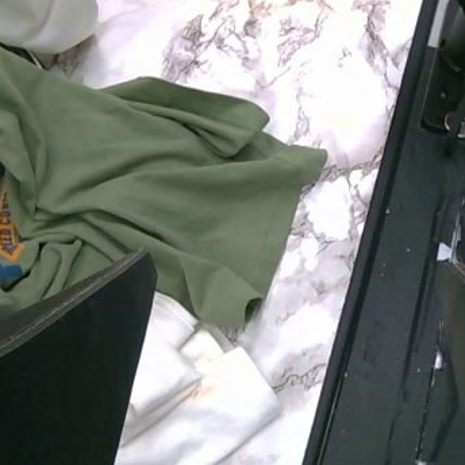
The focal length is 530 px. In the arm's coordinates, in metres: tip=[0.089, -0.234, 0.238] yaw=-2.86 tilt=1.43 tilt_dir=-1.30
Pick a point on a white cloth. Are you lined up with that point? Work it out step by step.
White cloth: at (199, 399)
Where the gripper would land if lowered straight down: (264, 419)
Error right in the picture ~ -0.041 m
Error up in the picture ~ 0.010 m
Picture right, in the arm's axes = (cos(yaw), sin(yaw)) = (cos(-2.86), sin(-2.86)) = (-0.961, -0.278)
Picture up, in the arm's axes = (-sin(yaw), cos(yaw)) = (0.278, -0.961)
Move = error right * picture right + error up * picture up = -0.041 * (-0.961, -0.278) + 0.010 * (0.278, -0.961) = (0.042, 0.002) m
Goal = tip + move = (0.089, -0.234) + (0.042, 0.002) = (0.131, -0.232) m
Length of the move = sqrt(0.042**2 + 0.002**2) = 0.042 m
Lined up (within 0.02 m)? 0.042 >= 0.02, so no
